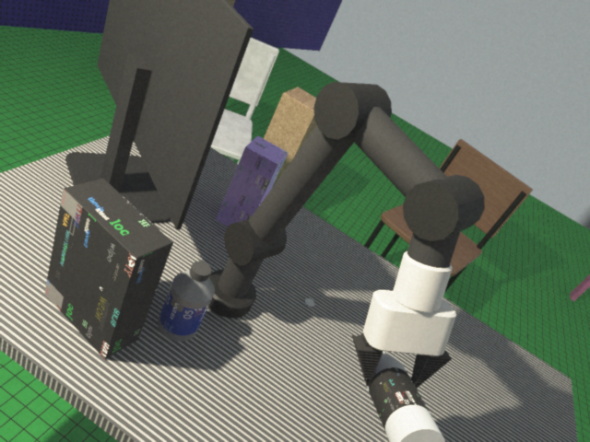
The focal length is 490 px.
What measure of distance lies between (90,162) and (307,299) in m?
0.531

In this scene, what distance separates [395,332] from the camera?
0.617 meters

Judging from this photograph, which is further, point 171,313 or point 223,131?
point 223,131

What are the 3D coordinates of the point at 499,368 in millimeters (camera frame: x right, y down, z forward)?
(441, 319, 1060)

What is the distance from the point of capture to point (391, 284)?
1.138 m

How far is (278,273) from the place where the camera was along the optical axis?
1.008m

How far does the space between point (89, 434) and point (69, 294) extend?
1005 millimetres

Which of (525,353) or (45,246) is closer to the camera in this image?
(45,246)

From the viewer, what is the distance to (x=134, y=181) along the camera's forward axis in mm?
1030

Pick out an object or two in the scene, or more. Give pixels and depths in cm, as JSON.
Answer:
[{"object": "monitor", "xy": [163, 98], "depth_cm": 80.4}, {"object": "box", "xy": [251, 180], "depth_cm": 98.7}, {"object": "bottle", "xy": [186, 303], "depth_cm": 73.0}]

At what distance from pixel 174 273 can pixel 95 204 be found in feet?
0.924

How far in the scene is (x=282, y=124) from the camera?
213.4 centimetres

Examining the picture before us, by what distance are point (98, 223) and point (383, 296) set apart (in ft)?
1.224

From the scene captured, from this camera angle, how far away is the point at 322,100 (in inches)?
24.53

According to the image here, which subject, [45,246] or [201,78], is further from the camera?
[45,246]

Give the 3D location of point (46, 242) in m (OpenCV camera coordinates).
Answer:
(-0.418, 0.036, 0.826)

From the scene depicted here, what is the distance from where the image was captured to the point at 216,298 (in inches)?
33.01

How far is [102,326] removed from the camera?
26.80 inches
